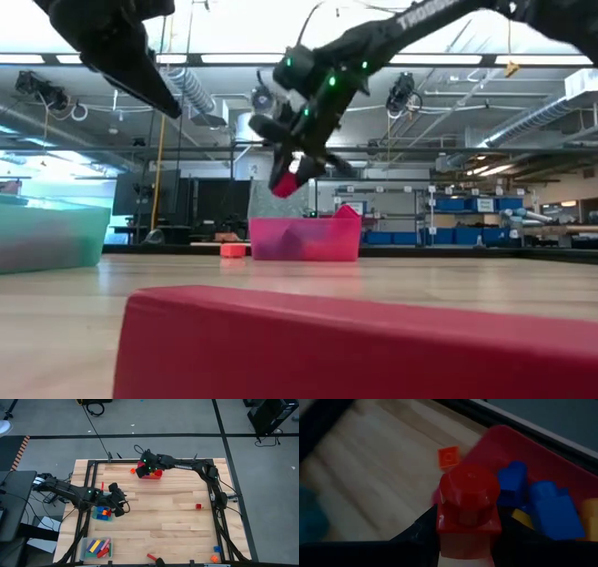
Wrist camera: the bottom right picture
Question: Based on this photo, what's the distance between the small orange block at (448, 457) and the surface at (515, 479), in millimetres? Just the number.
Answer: 102

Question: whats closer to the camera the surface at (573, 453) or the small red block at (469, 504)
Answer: small red block at (469, 504)

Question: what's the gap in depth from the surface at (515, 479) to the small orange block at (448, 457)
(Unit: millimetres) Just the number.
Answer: 56

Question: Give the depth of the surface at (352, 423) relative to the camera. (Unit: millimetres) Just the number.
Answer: 332

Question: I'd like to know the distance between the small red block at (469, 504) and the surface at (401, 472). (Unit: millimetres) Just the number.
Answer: 229

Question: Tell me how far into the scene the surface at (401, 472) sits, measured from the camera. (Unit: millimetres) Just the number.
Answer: 270

